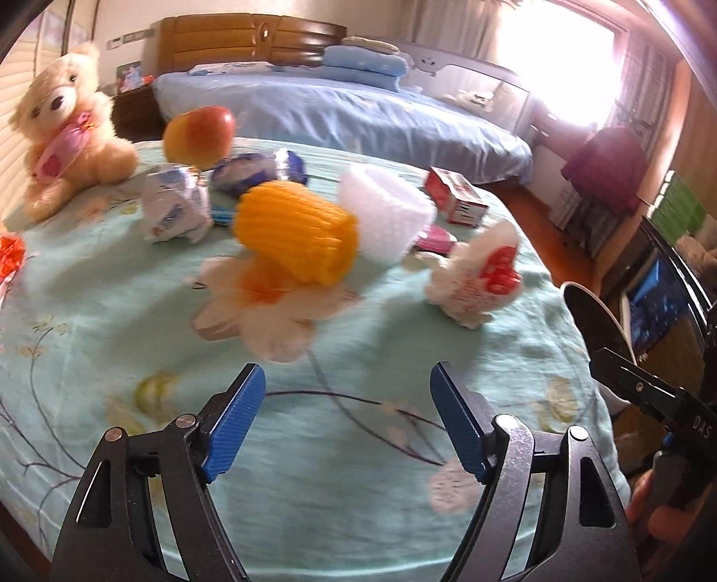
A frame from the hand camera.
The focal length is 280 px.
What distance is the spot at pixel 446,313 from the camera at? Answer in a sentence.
It's roughly 18.5 cm from the lens.

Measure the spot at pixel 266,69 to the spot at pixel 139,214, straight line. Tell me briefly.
About 199.9 cm, straight-line.

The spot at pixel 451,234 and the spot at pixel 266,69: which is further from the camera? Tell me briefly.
The spot at pixel 266,69.

